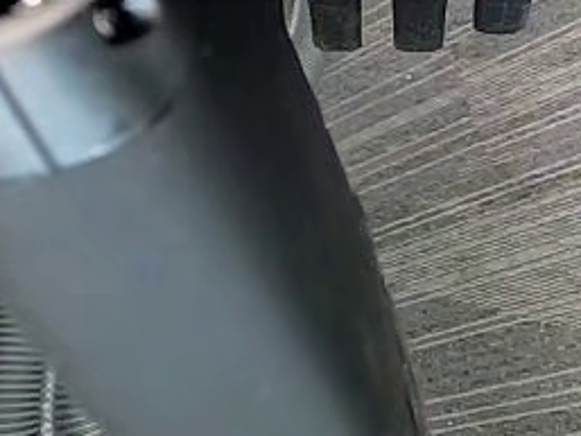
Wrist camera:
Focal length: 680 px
From the look of it, pixel 410,10 is 163 mm from the camera.
The distance from the camera to pixel 80,380 is 67 mm.
The camera's distance to pixel 521,328 comes out to 667 mm.
Pixel 430,157 is at a depth of 700 mm.
Measured from the camera, pixel 482,98 is 658 mm away.
The distance between the lens and pixel 541,240 is 644 mm.
